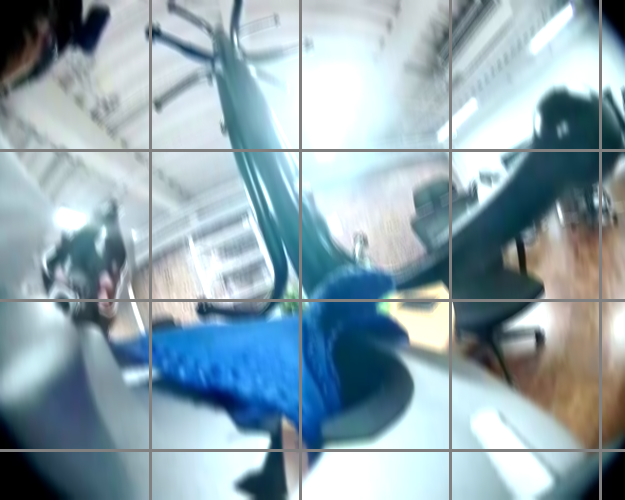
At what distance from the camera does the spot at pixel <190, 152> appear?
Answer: 1.69m
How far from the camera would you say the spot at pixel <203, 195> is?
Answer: 2.67m
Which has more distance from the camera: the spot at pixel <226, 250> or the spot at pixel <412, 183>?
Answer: the spot at pixel <412, 183>
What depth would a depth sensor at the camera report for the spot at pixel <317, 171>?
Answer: 2.96m
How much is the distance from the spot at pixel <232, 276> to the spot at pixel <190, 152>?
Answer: 2.05m
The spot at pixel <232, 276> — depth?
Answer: 2.65m
